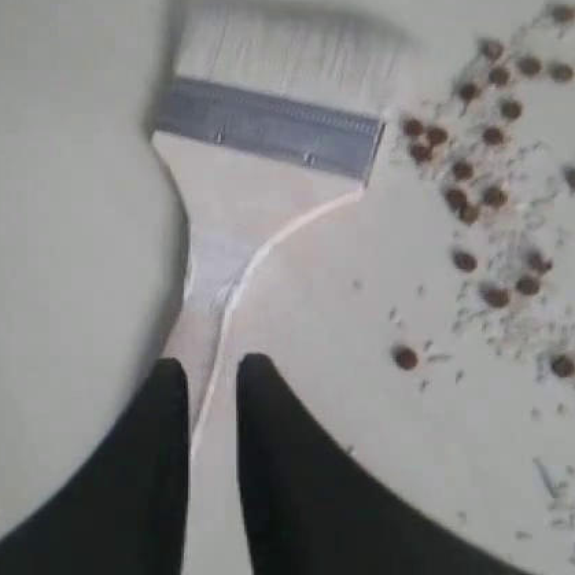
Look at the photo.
(1) What is the depth value of the paint brush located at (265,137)?
A) 162 mm
B) 92 mm
C) 500 mm
D) 285 mm
Solution: D
(2) How far must I translate sideways so my jaws align with the beans?
A) 113 mm right
B) 113 mm left
Solution: A
(3) How far must the jaws travel forward to reach the level of the beans?
A) 71 mm
B) 303 mm
C) 34 mm
D) 147 mm
Solution: D
(4) lateral delta fingertips to the paint brush
A) 28 mm left
B) 28 mm right
Solution: B
